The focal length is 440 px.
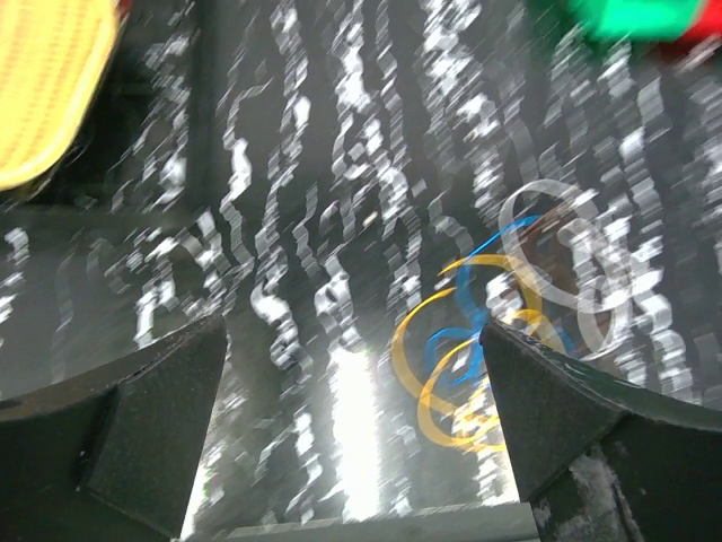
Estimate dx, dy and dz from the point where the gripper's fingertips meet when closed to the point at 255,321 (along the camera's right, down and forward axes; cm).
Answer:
(-8.9, 2.0, 22.4)

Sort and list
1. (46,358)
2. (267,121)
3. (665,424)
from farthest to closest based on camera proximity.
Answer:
(267,121) > (46,358) > (665,424)

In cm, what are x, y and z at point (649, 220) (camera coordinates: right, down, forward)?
(31.7, -6.0, 48.1)

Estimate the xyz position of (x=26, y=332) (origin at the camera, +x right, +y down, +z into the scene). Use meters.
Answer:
(-0.259, 0.044, 0.336)

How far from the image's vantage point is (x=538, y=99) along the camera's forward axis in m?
0.483

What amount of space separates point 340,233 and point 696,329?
39.5cm

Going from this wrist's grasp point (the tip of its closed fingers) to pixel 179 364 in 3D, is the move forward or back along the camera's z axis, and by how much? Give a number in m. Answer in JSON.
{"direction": "back", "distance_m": 0.041}

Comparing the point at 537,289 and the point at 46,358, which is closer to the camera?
the point at 46,358

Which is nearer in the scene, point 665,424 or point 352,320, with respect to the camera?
point 665,424

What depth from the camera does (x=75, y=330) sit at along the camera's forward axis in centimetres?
34.3

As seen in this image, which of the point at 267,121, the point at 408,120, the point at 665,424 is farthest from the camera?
the point at 408,120

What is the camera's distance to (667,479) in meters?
0.064

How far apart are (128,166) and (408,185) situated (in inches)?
9.96

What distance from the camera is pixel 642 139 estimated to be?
50.3 centimetres

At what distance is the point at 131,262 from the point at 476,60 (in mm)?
404

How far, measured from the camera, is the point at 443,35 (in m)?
0.475

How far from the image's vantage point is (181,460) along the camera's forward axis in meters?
0.110

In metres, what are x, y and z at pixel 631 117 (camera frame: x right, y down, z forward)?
(0.313, -0.183, 0.506)

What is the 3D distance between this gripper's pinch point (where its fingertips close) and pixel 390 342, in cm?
24.9

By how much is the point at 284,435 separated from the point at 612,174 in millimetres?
436

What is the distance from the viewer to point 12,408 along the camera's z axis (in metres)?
0.071

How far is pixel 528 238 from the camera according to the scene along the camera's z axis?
444mm

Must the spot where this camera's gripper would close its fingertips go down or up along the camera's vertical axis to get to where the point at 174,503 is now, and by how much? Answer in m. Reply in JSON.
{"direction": "down", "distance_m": 0.036}

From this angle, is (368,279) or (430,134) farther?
(430,134)

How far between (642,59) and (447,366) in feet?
1.488

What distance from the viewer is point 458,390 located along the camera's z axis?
1.304ft

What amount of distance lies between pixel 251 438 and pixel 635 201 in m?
0.465
